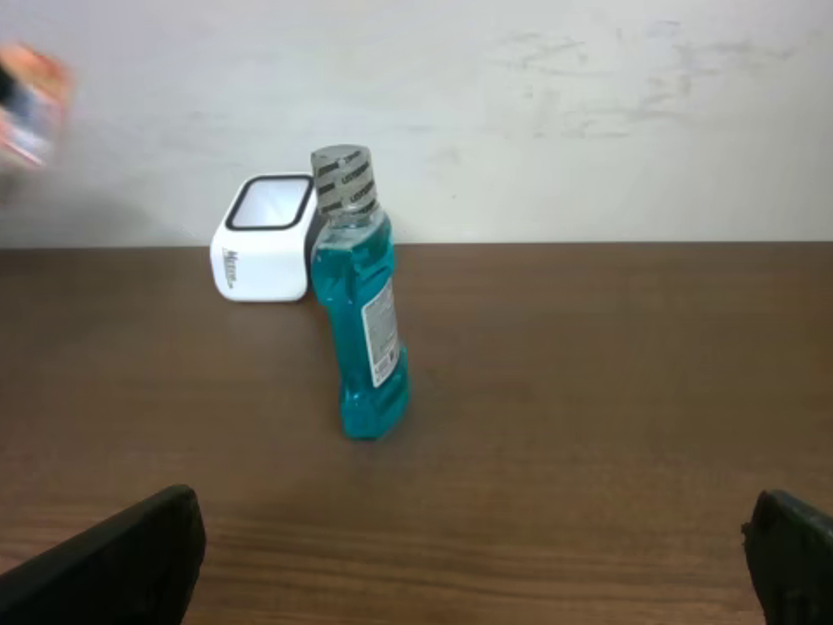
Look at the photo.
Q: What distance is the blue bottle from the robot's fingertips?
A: It measures 22.0 cm.
